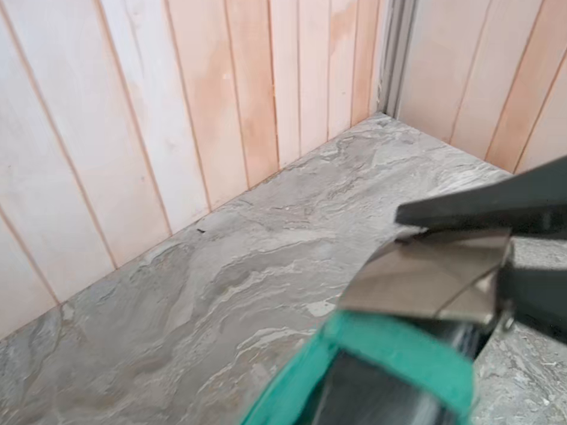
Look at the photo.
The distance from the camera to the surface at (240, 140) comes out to 56 cm.
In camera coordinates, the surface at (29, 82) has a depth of 37 cm.
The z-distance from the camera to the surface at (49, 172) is 41 cm.
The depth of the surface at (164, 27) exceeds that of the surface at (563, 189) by 32 cm.
